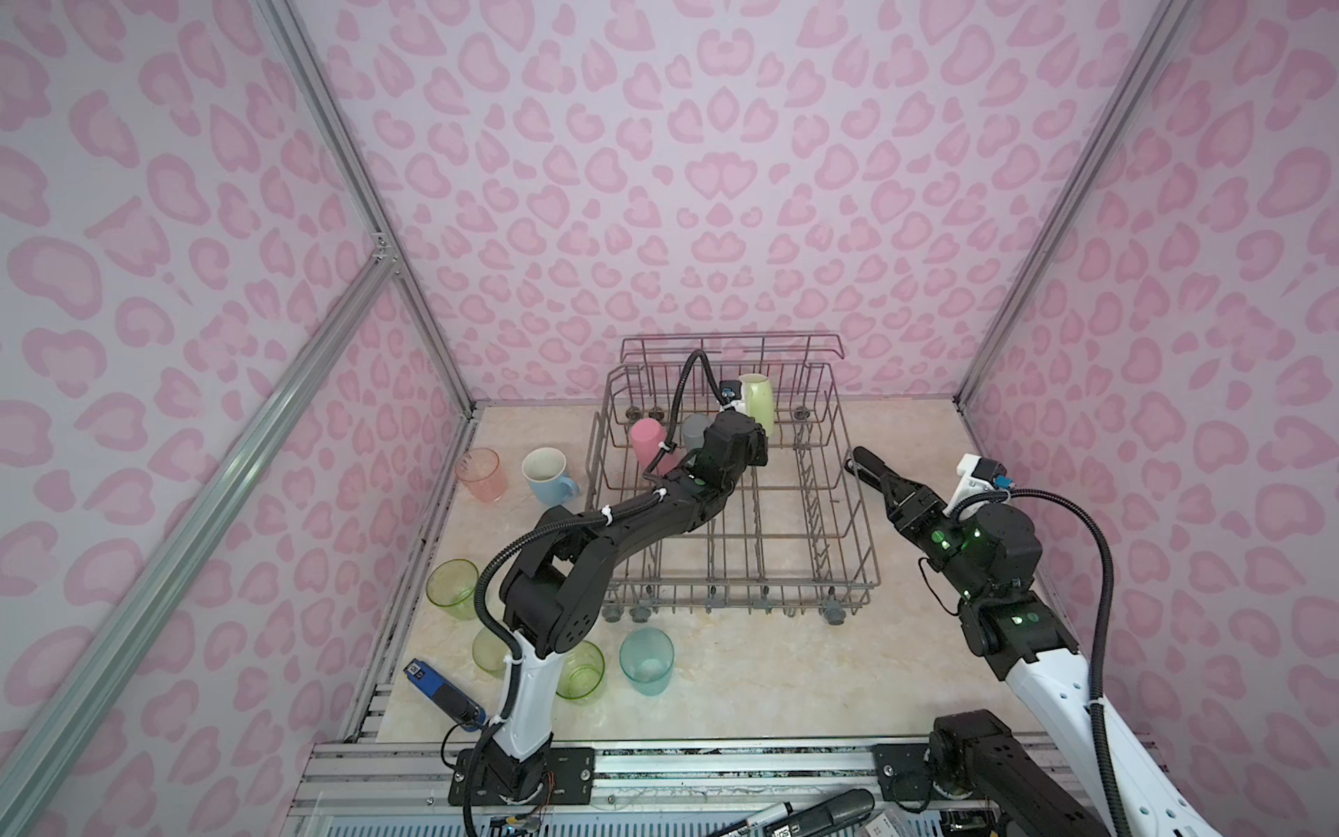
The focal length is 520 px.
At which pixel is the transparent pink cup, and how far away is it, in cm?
(488, 475), 99.1 cm
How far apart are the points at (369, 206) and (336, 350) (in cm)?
27.6
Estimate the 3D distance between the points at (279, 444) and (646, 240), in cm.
65.7
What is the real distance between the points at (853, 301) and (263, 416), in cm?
100.5
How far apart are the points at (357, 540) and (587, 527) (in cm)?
57.3
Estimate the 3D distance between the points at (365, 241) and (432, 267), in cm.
12.0
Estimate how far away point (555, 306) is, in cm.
106.9
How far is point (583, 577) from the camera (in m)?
0.519
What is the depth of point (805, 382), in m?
1.108
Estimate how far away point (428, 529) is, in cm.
106.4
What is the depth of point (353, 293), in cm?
84.5
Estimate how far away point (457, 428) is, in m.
1.242
